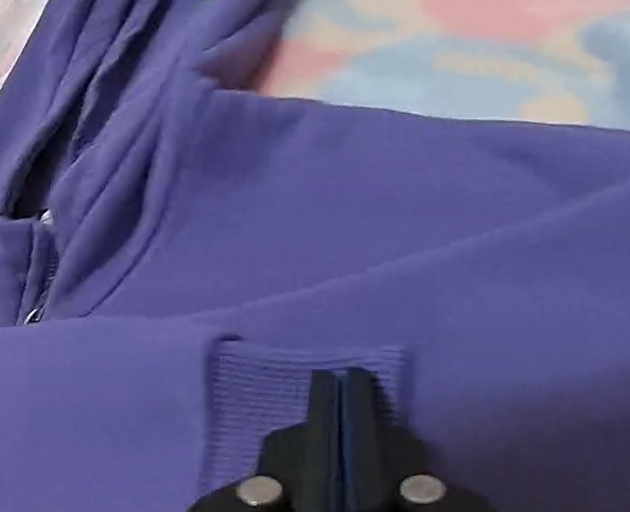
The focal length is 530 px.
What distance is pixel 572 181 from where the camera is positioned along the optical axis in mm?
132

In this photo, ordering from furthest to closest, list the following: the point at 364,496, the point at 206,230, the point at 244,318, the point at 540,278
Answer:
the point at 206,230 > the point at 244,318 > the point at 540,278 > the point at 364,496

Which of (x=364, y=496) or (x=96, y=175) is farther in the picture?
(x=96, y=175)

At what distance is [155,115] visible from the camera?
0.648 ft

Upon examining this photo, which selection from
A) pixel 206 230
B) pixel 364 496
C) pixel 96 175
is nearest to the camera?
pixel 364 496

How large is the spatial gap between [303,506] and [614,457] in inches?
2.61

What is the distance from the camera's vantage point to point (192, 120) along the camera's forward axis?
0.611 feet

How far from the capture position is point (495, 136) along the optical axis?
0.148m

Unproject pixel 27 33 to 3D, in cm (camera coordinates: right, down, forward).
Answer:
(-28.5, -21.5, 42.8)

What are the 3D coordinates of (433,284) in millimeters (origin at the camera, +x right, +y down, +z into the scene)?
(29, 7, 128)

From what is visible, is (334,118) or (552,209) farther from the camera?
(334,118)

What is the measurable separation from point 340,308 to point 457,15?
0.138 m

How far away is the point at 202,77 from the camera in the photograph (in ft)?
0.633

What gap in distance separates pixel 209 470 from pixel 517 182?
0.113 metres

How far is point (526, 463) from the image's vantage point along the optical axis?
0.327 ft

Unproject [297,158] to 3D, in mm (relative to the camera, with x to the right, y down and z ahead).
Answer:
(-6, -32, 173)

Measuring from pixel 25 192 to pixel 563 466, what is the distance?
0.250 metres

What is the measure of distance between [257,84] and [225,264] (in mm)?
95

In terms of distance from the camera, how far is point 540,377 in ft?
0.349

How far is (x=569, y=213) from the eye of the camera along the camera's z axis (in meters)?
0.121

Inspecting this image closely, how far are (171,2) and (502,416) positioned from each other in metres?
0.298

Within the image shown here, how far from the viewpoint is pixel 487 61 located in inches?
6.90

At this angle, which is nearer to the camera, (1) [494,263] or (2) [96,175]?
(1) [494,263]
